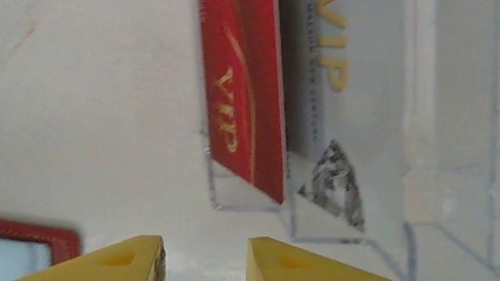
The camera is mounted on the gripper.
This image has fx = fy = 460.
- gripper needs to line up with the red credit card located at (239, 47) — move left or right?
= right
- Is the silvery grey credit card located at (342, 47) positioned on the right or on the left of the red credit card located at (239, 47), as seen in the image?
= right
